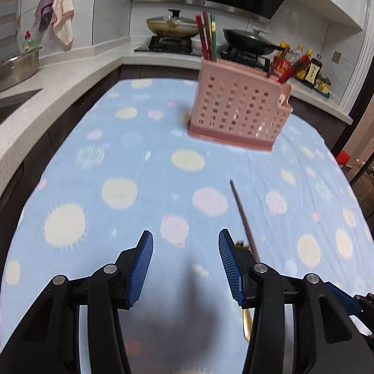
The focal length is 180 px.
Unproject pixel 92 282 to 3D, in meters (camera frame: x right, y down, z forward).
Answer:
(-0.042, 0.042, 0.064)

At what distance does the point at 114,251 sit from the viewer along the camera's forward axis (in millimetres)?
178

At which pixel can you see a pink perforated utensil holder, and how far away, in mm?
(239, 110), 285 mm

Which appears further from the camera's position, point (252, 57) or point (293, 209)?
point (252, 57)

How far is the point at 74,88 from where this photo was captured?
0.318m

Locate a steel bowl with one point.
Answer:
[14,70]

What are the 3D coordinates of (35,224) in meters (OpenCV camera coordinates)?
(-0.197, 0.049, 0.172)

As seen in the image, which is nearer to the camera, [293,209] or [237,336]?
[237,336]

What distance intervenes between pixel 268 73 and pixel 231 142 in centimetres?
16.1

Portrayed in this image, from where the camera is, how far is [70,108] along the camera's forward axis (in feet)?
1.104

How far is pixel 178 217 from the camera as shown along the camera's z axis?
21.9 centimetres

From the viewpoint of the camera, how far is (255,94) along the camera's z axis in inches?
10.06

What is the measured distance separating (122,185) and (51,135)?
234mm

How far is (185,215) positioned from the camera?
0.222m

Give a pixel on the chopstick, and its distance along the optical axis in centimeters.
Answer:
(243, 216), 23.4 centimeters

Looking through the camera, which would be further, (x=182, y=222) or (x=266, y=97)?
(x=266, y=97)

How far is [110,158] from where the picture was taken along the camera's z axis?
0.261m

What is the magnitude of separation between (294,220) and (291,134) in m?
0.301

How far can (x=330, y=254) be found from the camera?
0.693 feet

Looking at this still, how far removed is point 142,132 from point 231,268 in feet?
0.940
